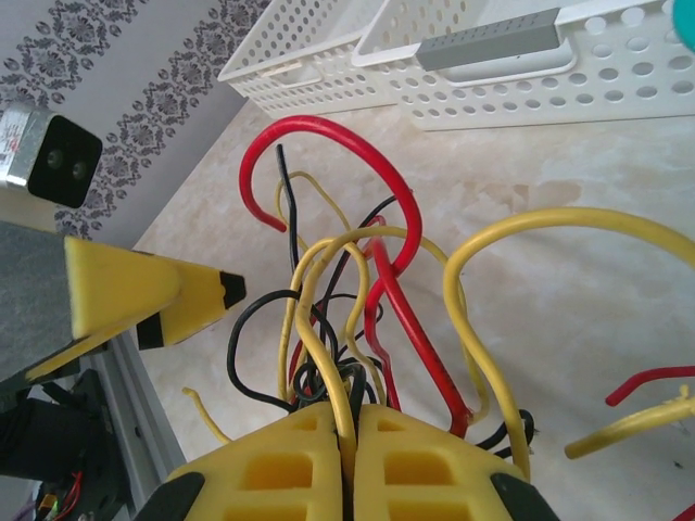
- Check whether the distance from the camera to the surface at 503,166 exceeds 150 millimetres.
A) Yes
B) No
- A) Yes
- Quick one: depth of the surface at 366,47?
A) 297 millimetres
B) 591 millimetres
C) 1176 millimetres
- A) 297 millimetres
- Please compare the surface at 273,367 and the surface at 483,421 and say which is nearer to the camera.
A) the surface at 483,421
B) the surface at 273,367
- A) the surface at 483,421
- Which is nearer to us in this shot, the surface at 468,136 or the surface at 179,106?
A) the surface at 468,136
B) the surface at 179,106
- A) the surface at 468,136
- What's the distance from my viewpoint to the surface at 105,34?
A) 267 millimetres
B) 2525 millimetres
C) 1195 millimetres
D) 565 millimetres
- D) 565 millimetres
